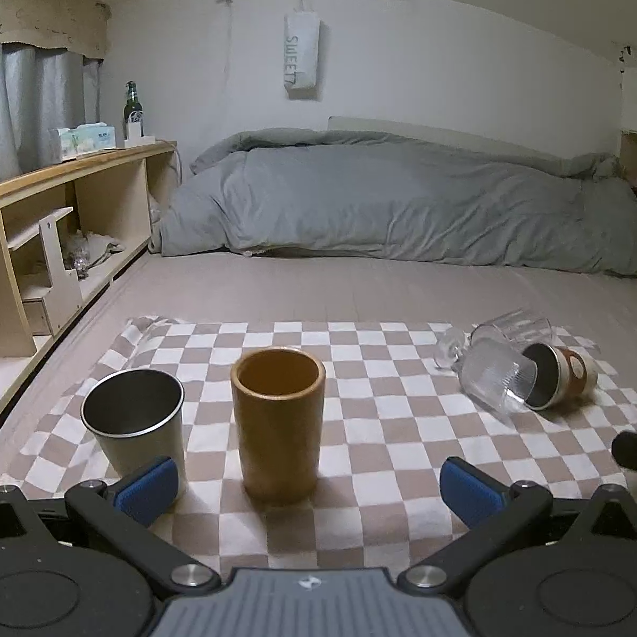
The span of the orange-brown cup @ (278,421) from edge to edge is 6.5 centimetres.
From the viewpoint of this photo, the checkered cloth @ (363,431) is 41.5 centimetres away.
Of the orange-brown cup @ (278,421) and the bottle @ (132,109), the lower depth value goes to the orange-brown cup.
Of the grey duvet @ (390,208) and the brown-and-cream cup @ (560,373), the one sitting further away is the grey duvet.
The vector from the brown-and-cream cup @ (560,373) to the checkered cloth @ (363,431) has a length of 24.7 centimetres.
